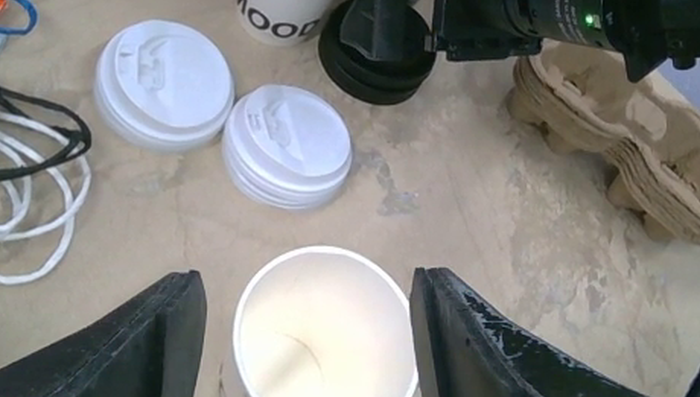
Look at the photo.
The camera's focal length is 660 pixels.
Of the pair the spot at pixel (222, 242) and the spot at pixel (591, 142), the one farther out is the spot at pixel (591, 142).
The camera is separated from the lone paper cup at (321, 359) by 39.3 cm.
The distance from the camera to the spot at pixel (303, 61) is 50.0 cm.
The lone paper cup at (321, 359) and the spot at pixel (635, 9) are 25.3 cm apart.
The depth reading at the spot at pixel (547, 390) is 8.1 cm.
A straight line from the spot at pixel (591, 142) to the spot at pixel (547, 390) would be 45.5 cm long.
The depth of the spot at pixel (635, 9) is 29.3 cm.
